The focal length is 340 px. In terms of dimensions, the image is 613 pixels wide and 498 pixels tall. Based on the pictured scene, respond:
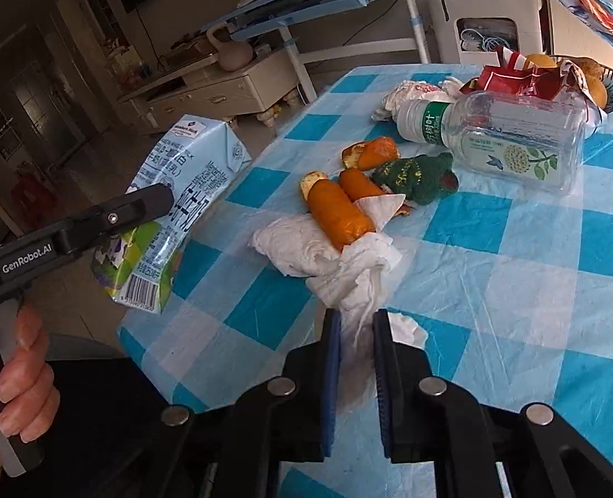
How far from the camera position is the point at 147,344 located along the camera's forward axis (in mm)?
264

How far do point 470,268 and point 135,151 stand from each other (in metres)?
2.71

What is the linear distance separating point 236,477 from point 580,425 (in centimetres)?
15.7

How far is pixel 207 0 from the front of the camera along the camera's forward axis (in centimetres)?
153.5

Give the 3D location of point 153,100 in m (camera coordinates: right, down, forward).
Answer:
(-1.066, -0.972, 1.999)

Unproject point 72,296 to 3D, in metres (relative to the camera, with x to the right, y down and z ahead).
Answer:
(-1.198, 0.246, 1.439)

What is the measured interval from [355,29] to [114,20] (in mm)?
2438

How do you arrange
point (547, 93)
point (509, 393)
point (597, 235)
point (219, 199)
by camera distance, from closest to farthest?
point (509, 393) < point (597, 235) < point (547, 93) < point (219, 199)

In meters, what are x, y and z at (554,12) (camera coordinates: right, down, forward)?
(0.664, -0.668, 0.595)

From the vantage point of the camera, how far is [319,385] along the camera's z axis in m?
0.08

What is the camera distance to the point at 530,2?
2.041 feet

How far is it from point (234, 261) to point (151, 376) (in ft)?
0.40

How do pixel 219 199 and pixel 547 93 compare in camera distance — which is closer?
pixel 547 93

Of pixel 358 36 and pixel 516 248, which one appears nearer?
pixel 516 248

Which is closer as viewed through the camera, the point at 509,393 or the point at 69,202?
the point at 509,393

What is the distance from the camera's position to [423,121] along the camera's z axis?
0.855 feet

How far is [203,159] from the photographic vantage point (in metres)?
0.20

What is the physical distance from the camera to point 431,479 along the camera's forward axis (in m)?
0.13

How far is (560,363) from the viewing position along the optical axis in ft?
0.44

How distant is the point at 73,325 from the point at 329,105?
1.50 meters

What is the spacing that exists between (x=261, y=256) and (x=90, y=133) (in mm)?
4921

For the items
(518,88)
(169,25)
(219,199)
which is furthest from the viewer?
(169,25)

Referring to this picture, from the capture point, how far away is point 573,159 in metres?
0.18
